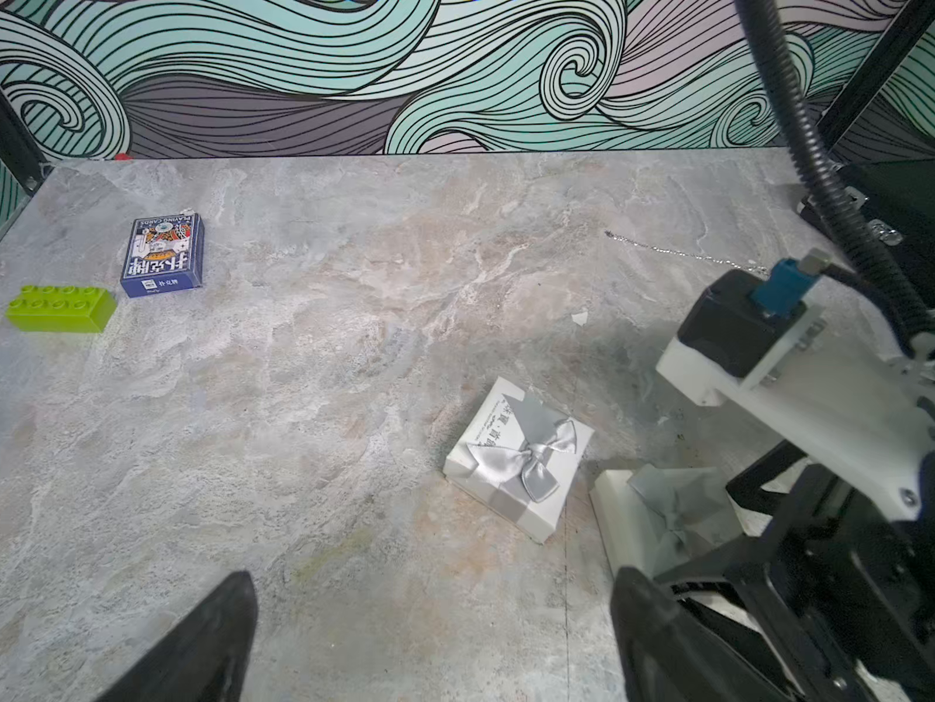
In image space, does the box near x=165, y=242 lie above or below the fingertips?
Above.
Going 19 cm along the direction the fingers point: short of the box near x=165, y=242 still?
Yes.
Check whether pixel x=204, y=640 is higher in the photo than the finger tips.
No.
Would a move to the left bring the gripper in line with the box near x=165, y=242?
Yes.
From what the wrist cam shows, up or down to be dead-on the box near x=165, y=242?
Up.
